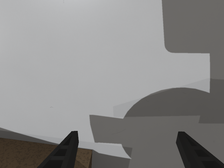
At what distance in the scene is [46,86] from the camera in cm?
11.8

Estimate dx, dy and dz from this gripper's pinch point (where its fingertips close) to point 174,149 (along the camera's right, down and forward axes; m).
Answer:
(0.038, 0.018, 0.027)

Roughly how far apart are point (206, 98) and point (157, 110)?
3.1 centimetres

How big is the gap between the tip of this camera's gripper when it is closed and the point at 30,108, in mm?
74

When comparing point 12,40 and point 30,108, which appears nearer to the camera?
point 12,40

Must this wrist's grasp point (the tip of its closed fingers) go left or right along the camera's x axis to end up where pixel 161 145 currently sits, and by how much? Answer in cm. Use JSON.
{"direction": "right", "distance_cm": 2.8}

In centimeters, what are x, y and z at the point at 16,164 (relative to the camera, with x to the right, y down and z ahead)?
(-6.8, 5.7, 12.6)

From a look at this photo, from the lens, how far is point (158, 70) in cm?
10.6

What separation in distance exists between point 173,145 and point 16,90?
0.12 meters

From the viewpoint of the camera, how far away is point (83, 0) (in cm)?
9.1

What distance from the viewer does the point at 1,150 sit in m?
0.14

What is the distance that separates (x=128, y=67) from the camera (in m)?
0.11

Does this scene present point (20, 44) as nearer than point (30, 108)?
Yes

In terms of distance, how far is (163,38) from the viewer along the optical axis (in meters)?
0.10

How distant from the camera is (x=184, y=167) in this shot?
5.69 inches

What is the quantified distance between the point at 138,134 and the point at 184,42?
73mm

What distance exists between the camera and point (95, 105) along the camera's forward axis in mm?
122

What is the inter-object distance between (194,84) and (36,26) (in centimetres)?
9.9

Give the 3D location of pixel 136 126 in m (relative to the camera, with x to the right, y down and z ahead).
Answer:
(0.018, 0.031, 0.128)

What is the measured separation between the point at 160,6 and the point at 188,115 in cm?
7.2

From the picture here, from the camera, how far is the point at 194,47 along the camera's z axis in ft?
0.32

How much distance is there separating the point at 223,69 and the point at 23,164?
0.480 feet

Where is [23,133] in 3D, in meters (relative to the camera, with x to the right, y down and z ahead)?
(-0.071, 0.040, 0.142)

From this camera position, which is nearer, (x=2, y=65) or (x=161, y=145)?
(x=2, y=65)
